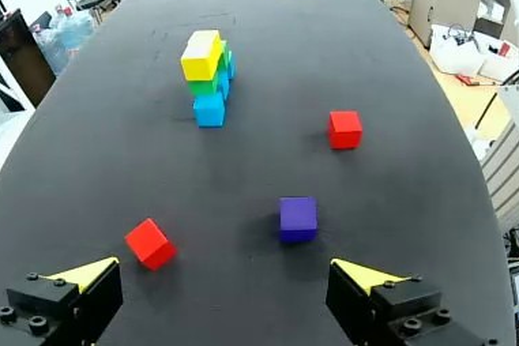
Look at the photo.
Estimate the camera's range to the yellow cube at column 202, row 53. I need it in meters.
0.291 meters
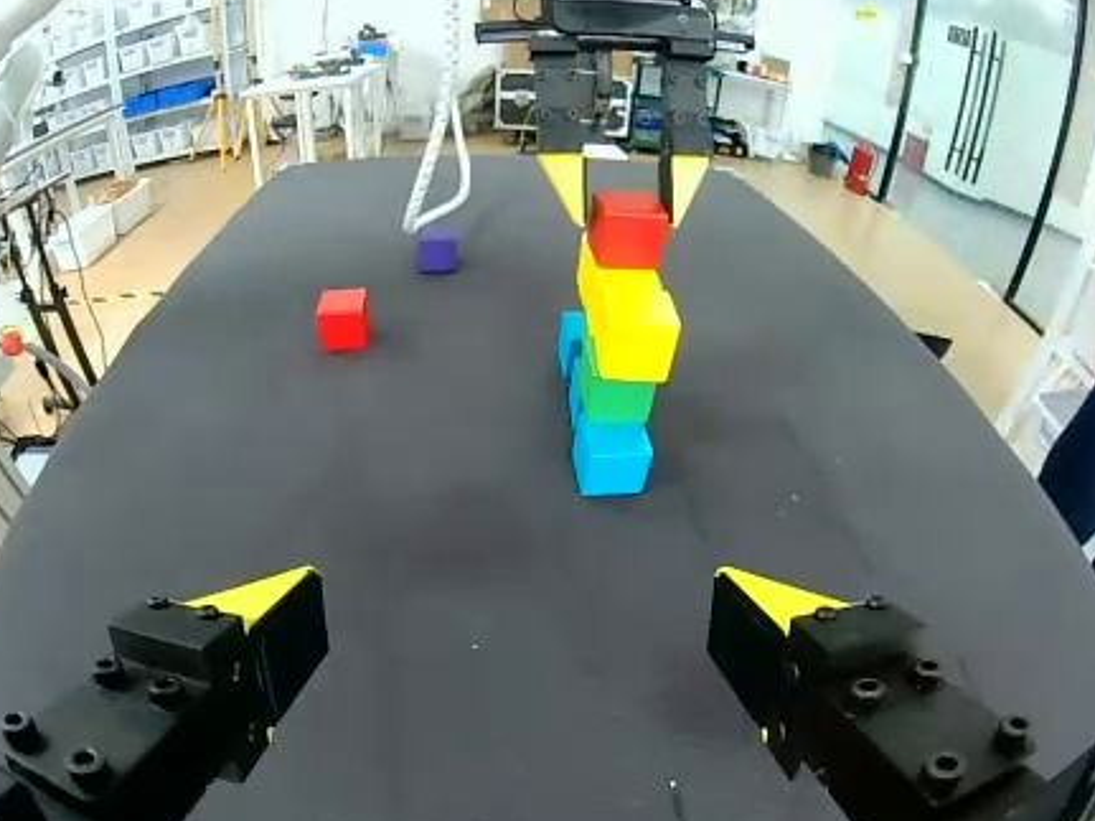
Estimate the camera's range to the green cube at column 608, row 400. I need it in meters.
0.238 meters
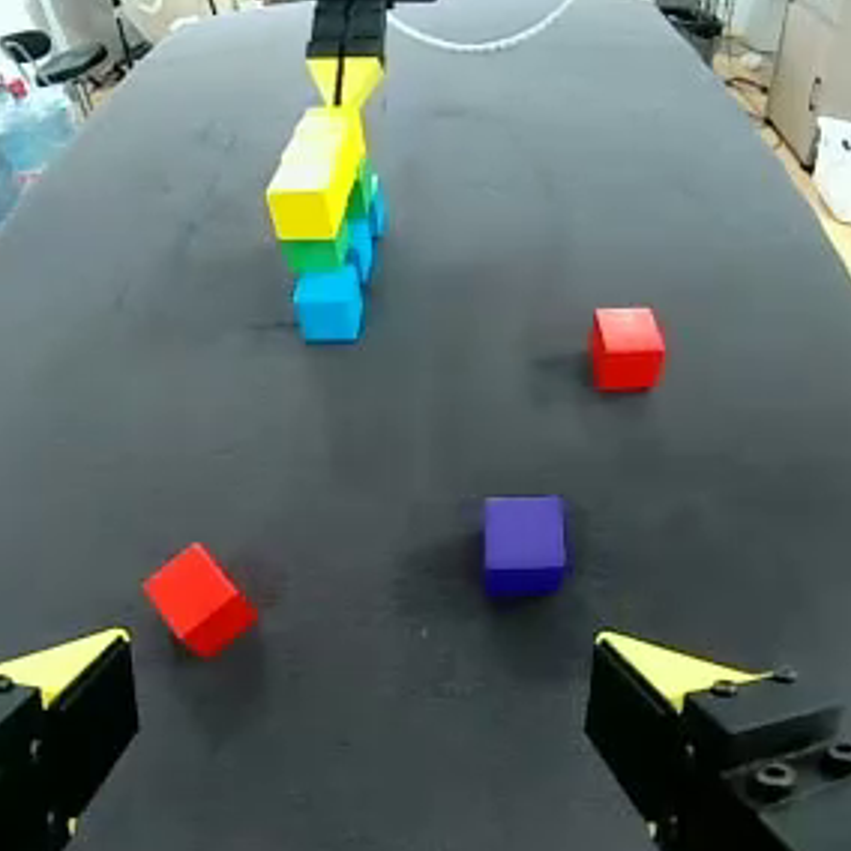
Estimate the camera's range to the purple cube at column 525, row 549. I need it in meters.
0.229 meters
